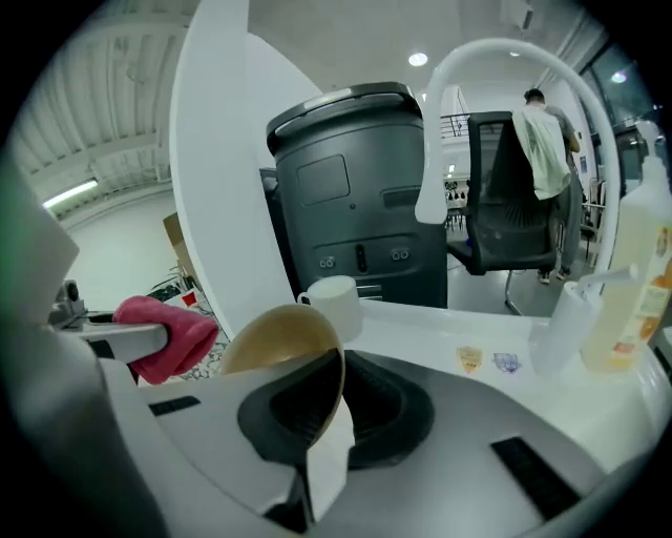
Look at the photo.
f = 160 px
### i need the depth for the bowl at column 275, row 340
Roughly 142mm

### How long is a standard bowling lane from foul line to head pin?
A standard bowling lane is 60 feet long from the foul line to the head pin.

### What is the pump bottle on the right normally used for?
dispensing liquid, such as soap

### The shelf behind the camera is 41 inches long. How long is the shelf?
41 inches

### Need depth of point column 357, row 241 from the camera.
Roughly 476mm

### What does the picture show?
A gripper holds a tan bowl over a white sink area with a mug and pump bottles, while a person stands near an office chair in the background.

### Can you tell how far point column 443, row 236 is from the camera?
Roughly 453mm

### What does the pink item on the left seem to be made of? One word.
fabric

